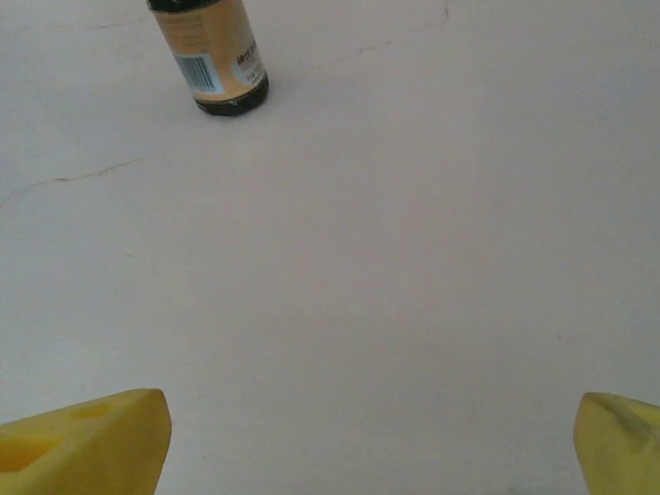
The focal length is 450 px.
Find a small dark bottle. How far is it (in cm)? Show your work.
Position in the image: (213, 45)
Edges: (171, 51), (250, 26)
Size in pixels = √((250 − 171)² + (51 − 26)²) = 83 px
Real size ≈ 4.2 cm
Distance from the camera = focal length × real size ÷ size in pixels = 450 × 4.2 ÷ 83 = 22.8 cm
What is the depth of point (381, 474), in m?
0.140
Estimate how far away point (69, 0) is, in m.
0.379
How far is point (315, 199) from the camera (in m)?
0.211
